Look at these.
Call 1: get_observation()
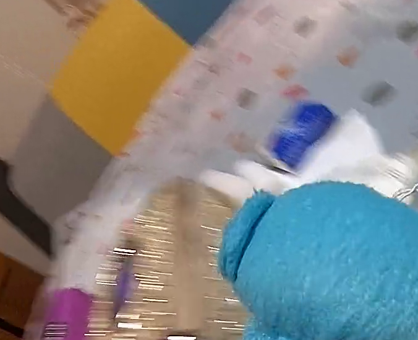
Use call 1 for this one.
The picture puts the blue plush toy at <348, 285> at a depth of 7.9 cm.
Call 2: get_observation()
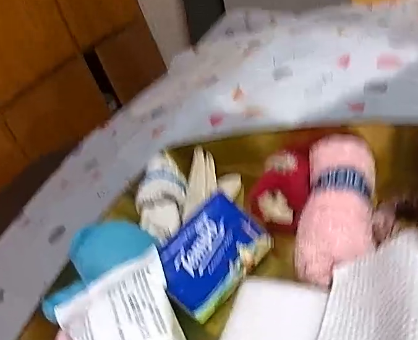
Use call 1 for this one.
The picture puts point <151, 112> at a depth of 105.6 cm.
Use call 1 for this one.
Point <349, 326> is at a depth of 7.8 cm.
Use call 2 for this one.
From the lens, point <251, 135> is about 35.5 cm away.
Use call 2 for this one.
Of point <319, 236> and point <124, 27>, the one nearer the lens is point <319, 236>.
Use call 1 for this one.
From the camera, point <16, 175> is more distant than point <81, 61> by 18.3 cm.
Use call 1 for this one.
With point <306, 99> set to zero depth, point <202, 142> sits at 20.6 cm.
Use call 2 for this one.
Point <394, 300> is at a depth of 14.4 cm.
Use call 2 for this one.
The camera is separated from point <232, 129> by 48.4 cm.
